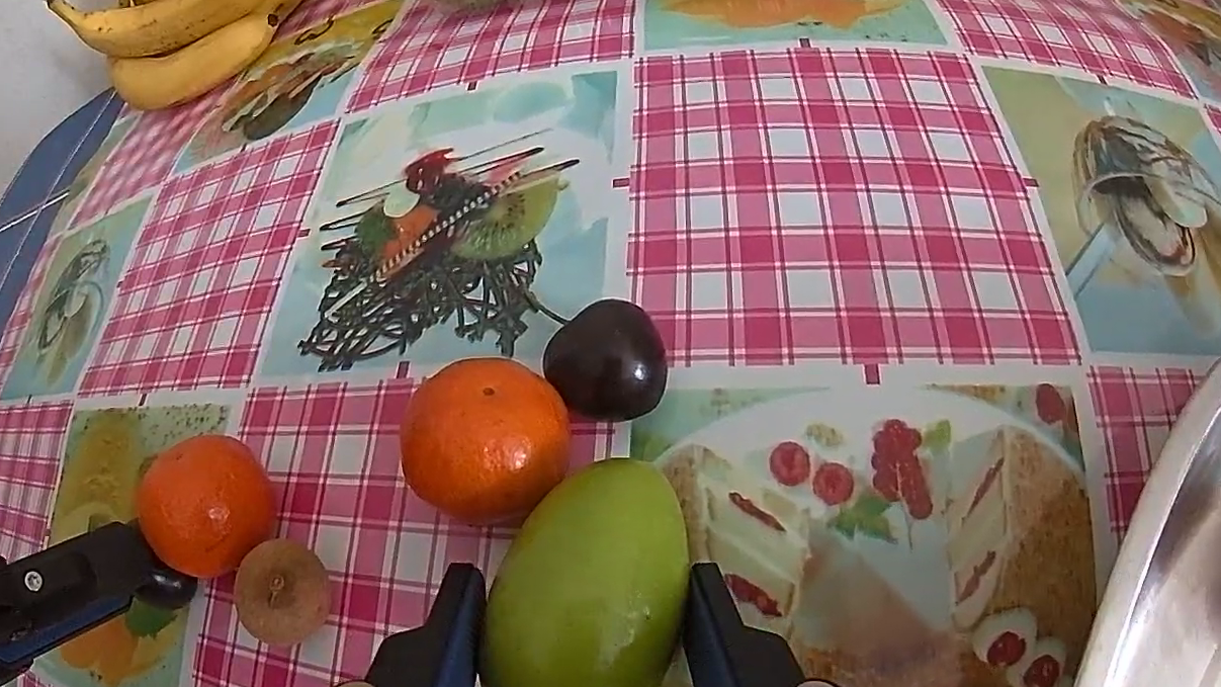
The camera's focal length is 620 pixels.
Q1. For someone being photographed and looking back at this camera, is the brown fruit @ (284, 596) on their right or left?
A1. right

Q2. Sweeping a vertical line from the image's left edge toward its right, would it reach the mandarin @ (481, 427) before the brown fruit @ (284, 596)?
A2. no

Q3. If you crop this photo a little at a time from the top edge, which of the green fruit @ (582, 619) or the mandarin @ (481, 427) gets cut off first?
A3. the mandarin

